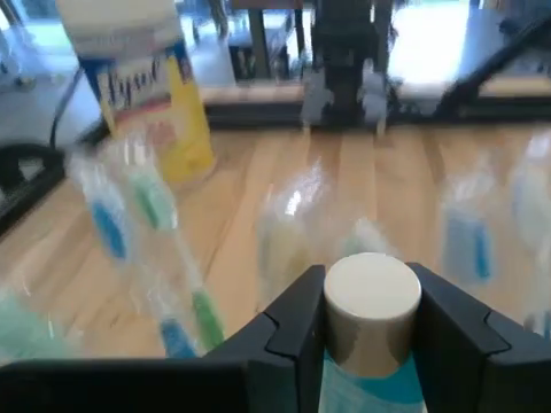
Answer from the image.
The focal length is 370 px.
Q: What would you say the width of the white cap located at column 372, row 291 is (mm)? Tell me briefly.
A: The real width of the white cap located at column 372, row 291 is roughly 19 mm.
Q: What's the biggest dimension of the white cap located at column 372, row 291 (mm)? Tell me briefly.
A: The estimated length of the white cap located at column 372, row 291 is 29 mm.
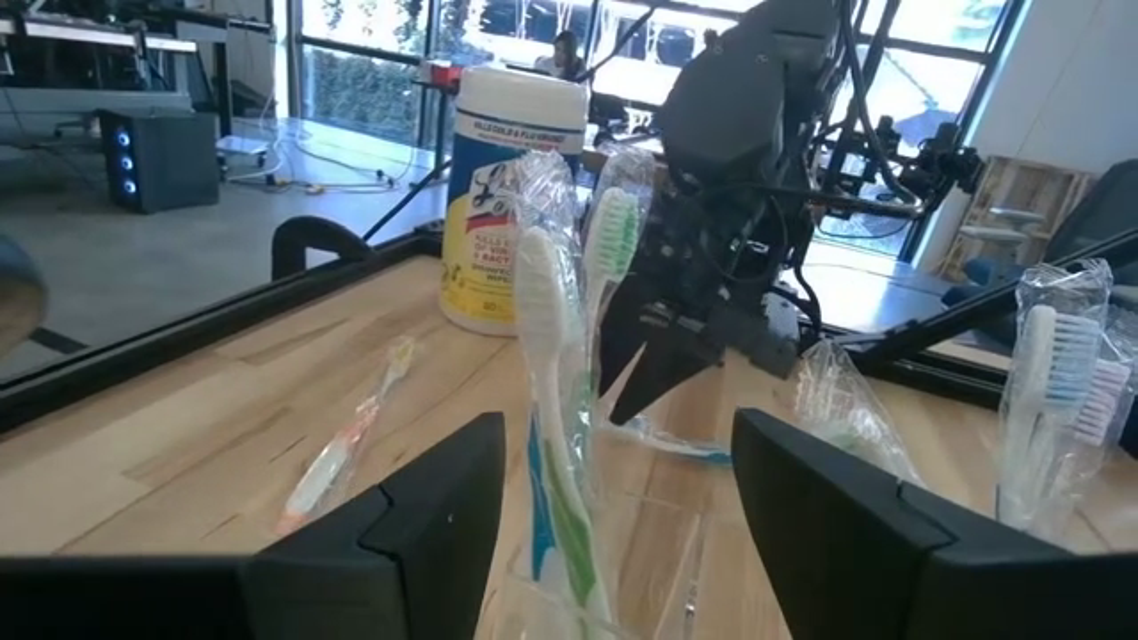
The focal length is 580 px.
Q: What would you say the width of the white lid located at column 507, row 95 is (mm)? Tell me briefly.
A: The real width of the white lid located at column 507, row 95 is roughly 36 mm.
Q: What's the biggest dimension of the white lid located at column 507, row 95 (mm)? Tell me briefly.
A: The estimated length of the white lid located at column 507, row 95 is 97 mm.
